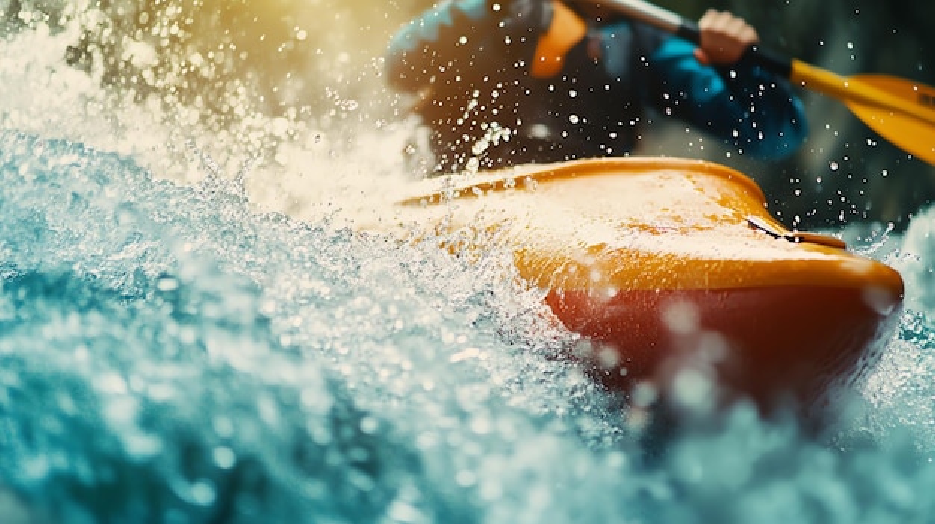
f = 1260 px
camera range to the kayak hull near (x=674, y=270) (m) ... 1.598
